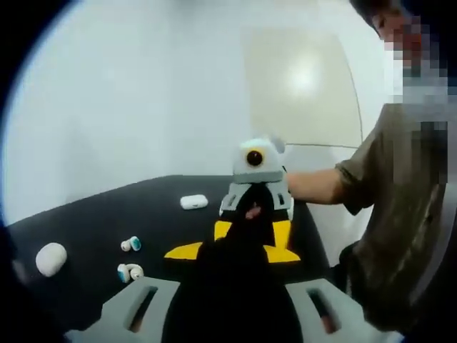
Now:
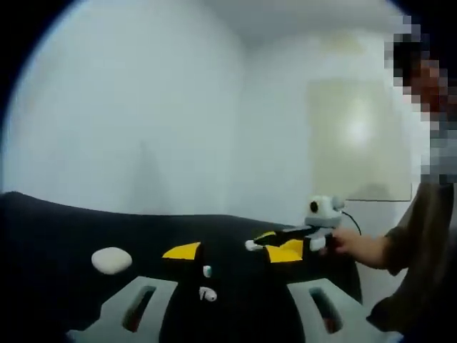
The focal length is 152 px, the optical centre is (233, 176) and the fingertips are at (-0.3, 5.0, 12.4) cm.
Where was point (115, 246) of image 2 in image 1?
[51, 241]
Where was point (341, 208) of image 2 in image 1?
[282, 153]
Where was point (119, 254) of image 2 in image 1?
[56, 250]
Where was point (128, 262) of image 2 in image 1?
[64, 257]
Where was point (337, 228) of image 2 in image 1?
[283, 177]
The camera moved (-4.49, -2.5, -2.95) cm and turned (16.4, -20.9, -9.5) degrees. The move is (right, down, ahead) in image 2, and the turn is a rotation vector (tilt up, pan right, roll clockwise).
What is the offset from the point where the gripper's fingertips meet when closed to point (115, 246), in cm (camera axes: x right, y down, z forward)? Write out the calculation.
Same point in image 1: (51, 241)
Lens distortion: too large to triangulate
Depth ≈ 19.1 cm
Right of the camera ≈ -21.5 cm
Down from the camera ≈ 12.8 cm
From the fingertips = (right, down, depth) - fingertips = (-21.5, 12.8, 19.1) - (-0.3, 5.0, 12.4) = (-21.2, 7.8, 6.7) cm
If I closed now, would that point be between the fingertips? no
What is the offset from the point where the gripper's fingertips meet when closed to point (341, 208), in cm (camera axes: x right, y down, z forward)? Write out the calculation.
Same point in image 1: (282, 153)
Lens distortion: too large to triangulate
Depth ≈ 24.6 cm
Right of the camera ≈ 22.1 cm
Down from the camera ≈ 6.6 cm
From the fingertips = (right, down, depth) - fingertips = (22.1, 6.6, 24.6) - (-0.3, 5.0, 12.4) = (22.4, 1.6, 12.2) cm
If I closed now, would that point be between the fingertips? no
